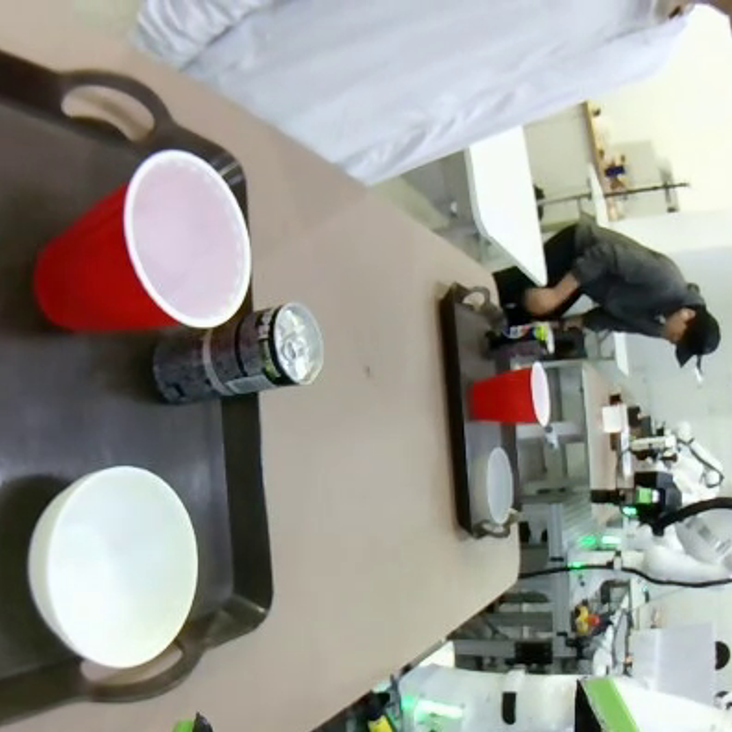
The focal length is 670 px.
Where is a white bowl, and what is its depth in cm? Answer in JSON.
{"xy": [115, 564], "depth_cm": 37.4}
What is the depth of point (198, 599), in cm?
50.2
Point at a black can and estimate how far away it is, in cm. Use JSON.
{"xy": [239, 352], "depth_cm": 44.8}
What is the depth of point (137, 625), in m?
0.377
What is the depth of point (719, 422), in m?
4.556
